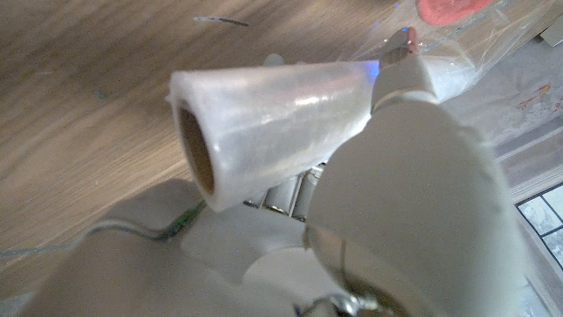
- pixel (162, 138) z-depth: 20.0 cm
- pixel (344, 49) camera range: 21.4 cm
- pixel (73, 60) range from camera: 11.2 cm
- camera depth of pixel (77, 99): 13.1 cm
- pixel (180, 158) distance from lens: 24.4 cm
